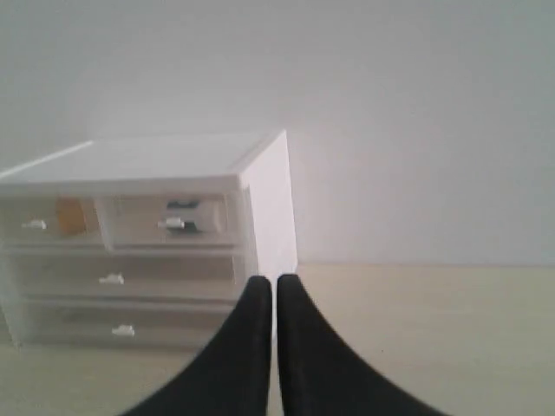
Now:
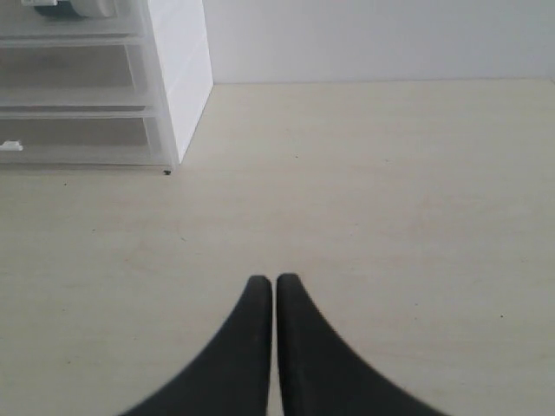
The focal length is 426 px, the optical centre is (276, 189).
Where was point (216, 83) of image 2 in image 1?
[300, 262]
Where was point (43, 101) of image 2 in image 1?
[160, 295]
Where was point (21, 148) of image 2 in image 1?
[133, 333]
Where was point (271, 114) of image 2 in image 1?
[353, 299]
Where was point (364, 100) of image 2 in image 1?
[445, 286]
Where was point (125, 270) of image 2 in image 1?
out of view
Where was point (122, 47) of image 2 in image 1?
[230, 257]
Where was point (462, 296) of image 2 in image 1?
out of view
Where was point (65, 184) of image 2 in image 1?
[166, 368]
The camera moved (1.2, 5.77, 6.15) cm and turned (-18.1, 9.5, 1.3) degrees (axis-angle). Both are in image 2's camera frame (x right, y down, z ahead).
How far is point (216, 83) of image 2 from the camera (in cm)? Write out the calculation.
In image 1: (300, 262)
Lens distortion: small
Without the rotation = (300, 262) rotated by (18.1, -9.5, -1.3) degrees = (229, 126)
Disparity in y = 126 - 83 = 43 px
Pixels from centre = 126 - 189 = -63 px
Depth = (focal length × move down - pixels from centre × move ahead) / disparity = (426 × 5.77 - (-63) × 6.15) / 43 = (2458.02 - (-387.45)) / 43 = 2845.47 / 43 = 66.2 cm
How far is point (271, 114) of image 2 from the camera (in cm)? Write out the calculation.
In image 1: (353, 299)
Lens distortion: small
Without the rotation = (353, 299) rotated by (18.1, -9.5, -1.3) degrees = (281, 160)
Disparity in y = 160 - 114 = 46 px
Pixels from centre = 160 - 189 = -29 px
Depth = (focal length × move down - pixels from centre × move ahead) / disparity = (426 × 5.77 - (-29) × 6.15) / 46 = (2458.02 - (-178.35)) / 46 = 2636.37 / 46 = 57.3 cm
